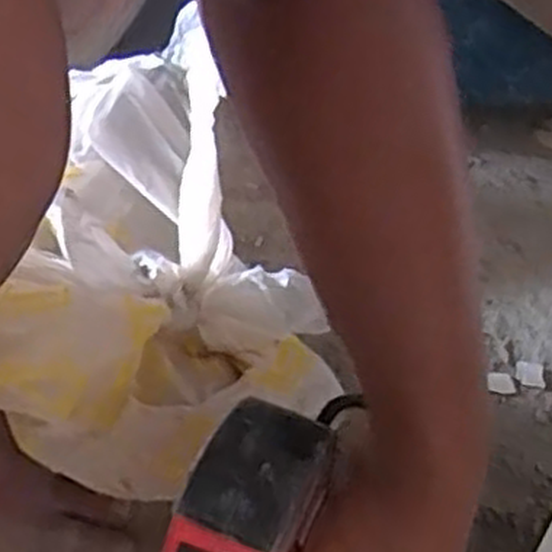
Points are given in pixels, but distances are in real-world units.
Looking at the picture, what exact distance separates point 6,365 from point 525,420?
10.18 inches

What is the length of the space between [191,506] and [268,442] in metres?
0.032

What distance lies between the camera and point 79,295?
434 mm

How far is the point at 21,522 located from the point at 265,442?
0.523 feet

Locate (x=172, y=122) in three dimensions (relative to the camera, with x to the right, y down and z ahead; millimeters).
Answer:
(-62, -93, 524)

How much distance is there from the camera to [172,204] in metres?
0.518

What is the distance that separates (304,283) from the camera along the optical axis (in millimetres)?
481

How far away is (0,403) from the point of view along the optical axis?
0.428 metres

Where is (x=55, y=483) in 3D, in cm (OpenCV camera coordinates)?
(-9.9, 9.3, 42.8)

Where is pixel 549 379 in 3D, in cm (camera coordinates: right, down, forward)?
(15.2, 5.8, 47.3)

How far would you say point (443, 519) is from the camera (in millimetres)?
283

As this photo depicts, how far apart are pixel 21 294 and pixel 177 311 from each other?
7.6cm

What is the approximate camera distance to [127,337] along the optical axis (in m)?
0.433

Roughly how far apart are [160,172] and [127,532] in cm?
20.1

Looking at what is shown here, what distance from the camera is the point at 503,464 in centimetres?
44.2

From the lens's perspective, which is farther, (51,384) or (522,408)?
(522,408)

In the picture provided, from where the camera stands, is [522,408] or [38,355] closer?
[38,355]

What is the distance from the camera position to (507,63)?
525 mm

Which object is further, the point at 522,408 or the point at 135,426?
the point at 522,408

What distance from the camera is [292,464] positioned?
30.5cm

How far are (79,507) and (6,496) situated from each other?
3.2cm
